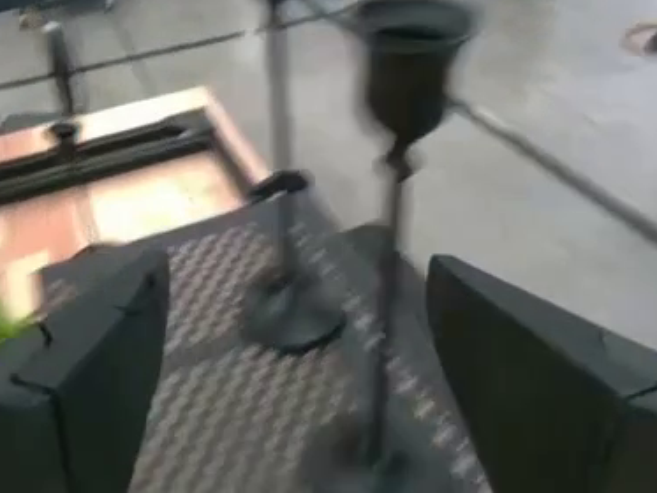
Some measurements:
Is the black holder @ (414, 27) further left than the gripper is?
no
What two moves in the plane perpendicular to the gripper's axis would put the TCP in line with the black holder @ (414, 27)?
right: 4.1 cm, then up: 3.7 cm
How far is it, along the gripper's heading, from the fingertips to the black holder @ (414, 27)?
8.2 cm
